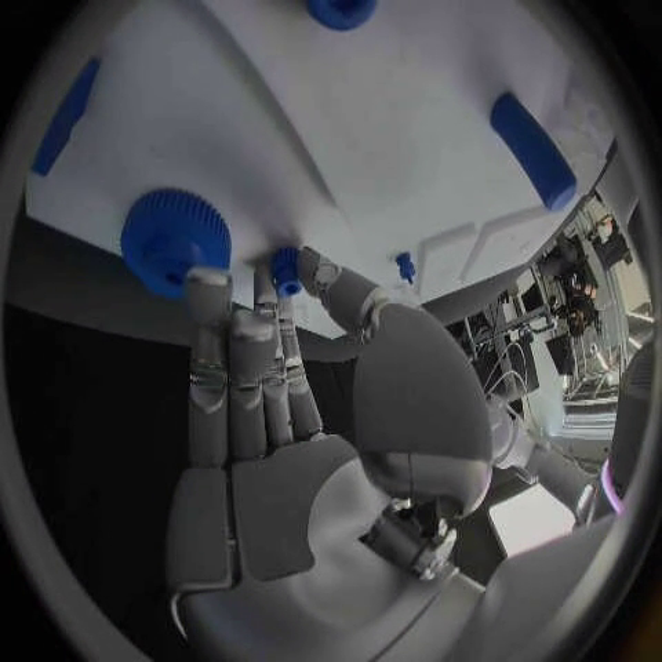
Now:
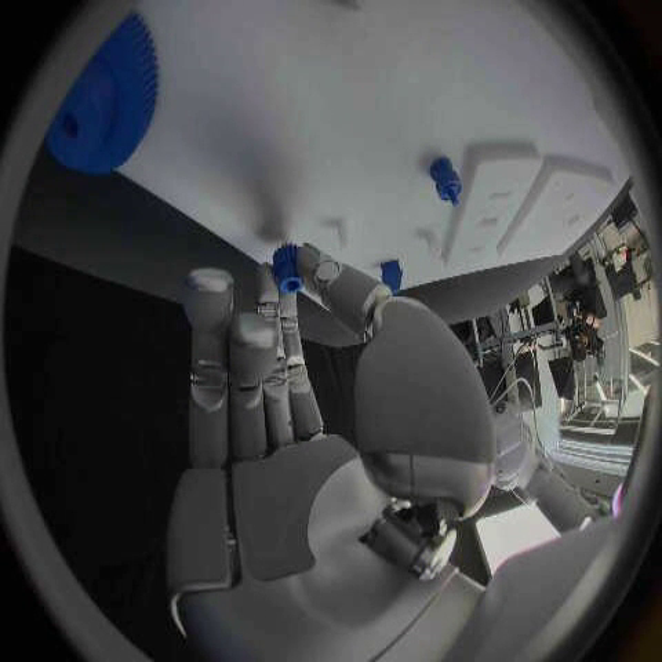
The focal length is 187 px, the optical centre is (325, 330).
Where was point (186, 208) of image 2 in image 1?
[233, 296]
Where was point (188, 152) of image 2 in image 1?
[241, 271]
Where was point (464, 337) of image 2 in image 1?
[458, 334]
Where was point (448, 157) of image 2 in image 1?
[405, 249]
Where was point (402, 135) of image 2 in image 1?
[373, 249]
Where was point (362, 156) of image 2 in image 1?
[349, 262]
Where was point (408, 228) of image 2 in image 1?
[384, 285]
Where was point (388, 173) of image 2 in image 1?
[366, 265]
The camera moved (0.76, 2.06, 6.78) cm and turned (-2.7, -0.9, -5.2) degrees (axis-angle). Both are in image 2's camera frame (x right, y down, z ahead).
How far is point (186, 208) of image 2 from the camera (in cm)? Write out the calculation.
In image 1: (233, 296)
Lens distortion: too large to triangulate
Depth by eye ≈ 8.5 cm
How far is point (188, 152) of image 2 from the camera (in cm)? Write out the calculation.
In image 1: (241, 271)
Lens distortion: too large to triangulate
Depth by eye ≈ 5.7 cm
